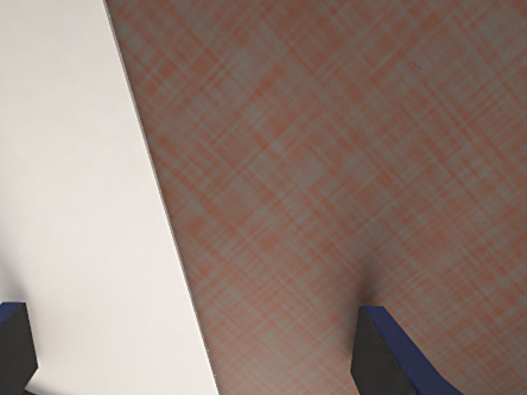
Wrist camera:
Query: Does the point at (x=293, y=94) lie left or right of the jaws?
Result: right
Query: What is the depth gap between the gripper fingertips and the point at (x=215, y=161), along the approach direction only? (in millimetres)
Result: roughly 5 mm
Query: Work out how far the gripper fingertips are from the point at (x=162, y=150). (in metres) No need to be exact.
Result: roughly 0.05 m
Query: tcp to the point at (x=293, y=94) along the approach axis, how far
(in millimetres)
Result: roughly 5 mm
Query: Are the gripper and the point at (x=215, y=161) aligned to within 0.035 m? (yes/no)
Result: no
